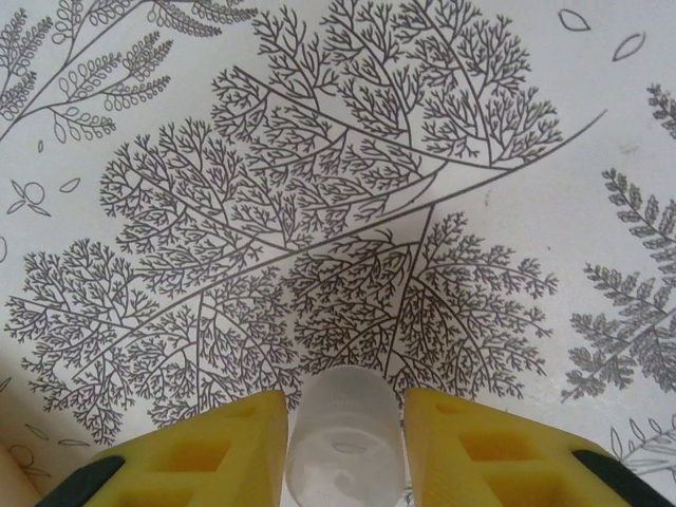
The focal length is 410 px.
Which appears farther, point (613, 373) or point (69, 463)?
point (69, 463)

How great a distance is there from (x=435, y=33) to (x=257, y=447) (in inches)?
3.46

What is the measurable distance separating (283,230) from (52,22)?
7.4cm

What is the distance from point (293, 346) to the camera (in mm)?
106

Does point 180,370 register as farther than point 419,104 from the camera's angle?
Yes

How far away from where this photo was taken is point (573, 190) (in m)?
0.090

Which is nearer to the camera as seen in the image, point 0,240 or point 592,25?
point 592,25

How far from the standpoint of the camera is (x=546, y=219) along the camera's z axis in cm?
9.2

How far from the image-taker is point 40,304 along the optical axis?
0.114m

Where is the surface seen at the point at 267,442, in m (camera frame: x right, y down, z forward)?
(-0.014, 0.035, 0.076)

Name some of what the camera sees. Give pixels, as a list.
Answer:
- clear cap (343, 433)

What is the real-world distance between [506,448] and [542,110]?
0.068m

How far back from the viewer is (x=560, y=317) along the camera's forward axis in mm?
96

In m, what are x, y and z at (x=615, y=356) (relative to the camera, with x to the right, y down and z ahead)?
(0.064, 0.024, 0.096)

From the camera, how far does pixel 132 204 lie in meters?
0.104

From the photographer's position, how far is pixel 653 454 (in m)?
0.100

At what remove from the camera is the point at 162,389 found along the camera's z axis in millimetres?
114

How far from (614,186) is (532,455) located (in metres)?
0.060
